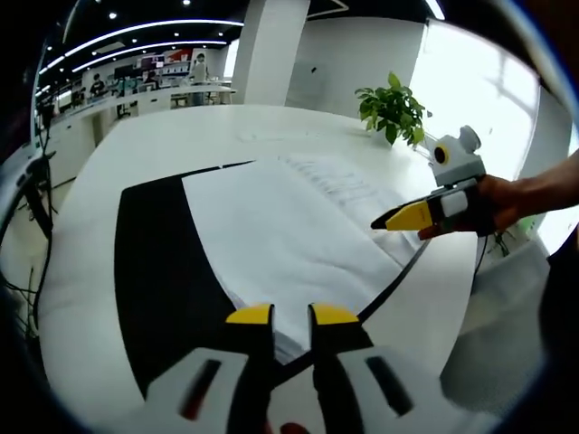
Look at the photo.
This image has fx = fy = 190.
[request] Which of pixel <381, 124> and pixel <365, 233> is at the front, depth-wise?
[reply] pixel <365, 233>
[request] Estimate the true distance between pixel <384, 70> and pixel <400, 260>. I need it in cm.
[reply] 284.4
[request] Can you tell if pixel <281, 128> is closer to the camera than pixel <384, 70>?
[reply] Yep.
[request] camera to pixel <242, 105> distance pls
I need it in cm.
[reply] 87.0
